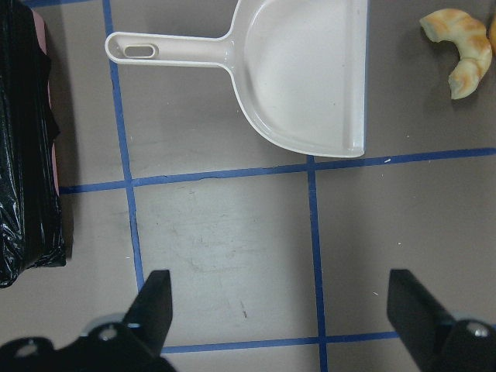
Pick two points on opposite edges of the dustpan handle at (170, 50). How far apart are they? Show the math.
True size ~ 12.8 cm
Endpoints: (105, 47), (231, 53)
Size in the image = sqrt((231 - 105)**2 + (53 - 47)**2) = 126 px
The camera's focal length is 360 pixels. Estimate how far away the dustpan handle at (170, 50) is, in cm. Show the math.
Distance = focal length * true size / size in the image = 360 * 12.8 / 126 = 36.6 cm
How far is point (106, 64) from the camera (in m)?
0.46
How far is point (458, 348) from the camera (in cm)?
8.6
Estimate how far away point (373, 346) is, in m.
0.49
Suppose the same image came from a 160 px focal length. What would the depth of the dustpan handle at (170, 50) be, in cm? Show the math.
Distance = focal length * true size / size in the image = 160 * 12.8 / 126 = 16.3 cm
